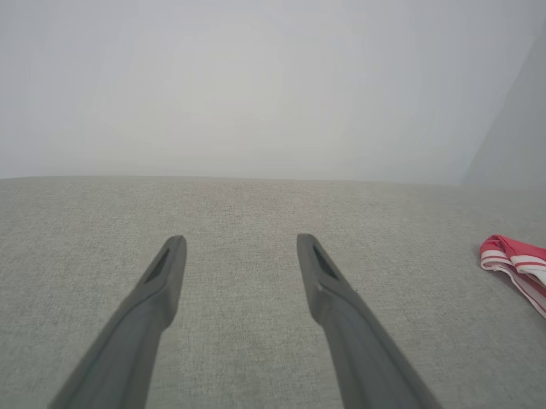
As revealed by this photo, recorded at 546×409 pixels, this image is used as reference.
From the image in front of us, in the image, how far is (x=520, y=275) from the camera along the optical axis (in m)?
0.28

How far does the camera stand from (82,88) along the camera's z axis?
0.46m

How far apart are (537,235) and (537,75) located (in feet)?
1.64

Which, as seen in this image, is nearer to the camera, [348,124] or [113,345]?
[113,345]

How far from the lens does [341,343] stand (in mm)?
68

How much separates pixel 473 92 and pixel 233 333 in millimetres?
705

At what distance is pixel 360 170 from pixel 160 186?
0.47 m

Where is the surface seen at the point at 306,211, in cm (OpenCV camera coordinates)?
(3.9, 0.7, 33.5)

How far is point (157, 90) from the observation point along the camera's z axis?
19.05 inches

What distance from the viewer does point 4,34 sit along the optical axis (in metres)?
0.39

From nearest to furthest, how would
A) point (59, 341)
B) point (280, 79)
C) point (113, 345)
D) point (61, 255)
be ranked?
point (113, 345)
point (59, 341)
point (61, 255)
point (280, 79)

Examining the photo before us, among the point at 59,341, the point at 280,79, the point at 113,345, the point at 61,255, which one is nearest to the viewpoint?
the point at 113,345

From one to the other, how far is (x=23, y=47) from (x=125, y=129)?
0.667ft

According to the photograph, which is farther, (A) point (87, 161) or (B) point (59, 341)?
(A) point (87, 161)

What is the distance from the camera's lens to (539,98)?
2.173 ft

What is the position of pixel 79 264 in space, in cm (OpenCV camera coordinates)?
(-16.7, 5.2, 22.6)

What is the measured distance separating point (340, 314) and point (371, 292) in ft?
0.60

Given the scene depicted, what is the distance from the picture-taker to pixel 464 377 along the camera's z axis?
19.3cm

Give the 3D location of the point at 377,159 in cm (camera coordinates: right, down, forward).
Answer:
(23.7, -10.5, 65.9)

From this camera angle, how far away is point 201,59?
1.548ft

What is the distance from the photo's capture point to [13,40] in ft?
1.29

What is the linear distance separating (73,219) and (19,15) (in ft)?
1.25

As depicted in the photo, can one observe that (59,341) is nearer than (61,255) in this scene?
Yes
